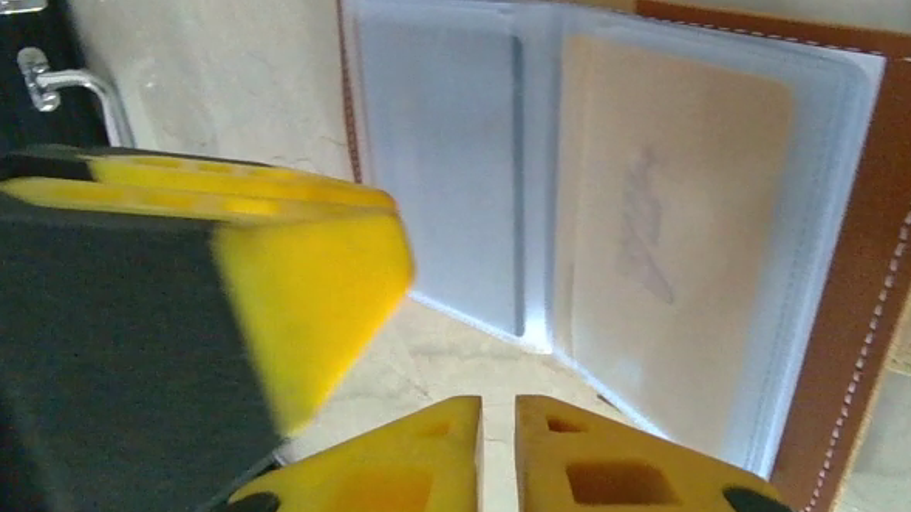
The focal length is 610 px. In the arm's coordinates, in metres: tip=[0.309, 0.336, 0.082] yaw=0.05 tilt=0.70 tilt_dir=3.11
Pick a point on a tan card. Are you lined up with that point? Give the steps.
Tan card: at (681, 245)
Where the gripper would land if lowered straight down: (684, 261)
Error right in the image ≈ -0.002 m
Error up in the image ≈ 0.004 m
Image right, in the arm's axes = (cos(yaw), sin(yaw)) = (cos(0.05), sin(0.05)) = (0.999, 0.050)
Image up, in the arm's axes = (-sin(yaw), cos(yaw)) = (-0.050, 0.999)
Move = error right × image right + error up × image up = -0.002 × (0.999, 0.050) + 0.004 × (-0.050, 0.999) = (-0.002, 0.004) m
Target = tip + move = (0.309, 0.336) + (-0.002, 0.004) = (0.307, 0.340) m
Length of the move = √((-0.002)² + 0.004²) = 0.004 m
Lined up (within 0.02 m)? 0.004 < 0.02, so yes
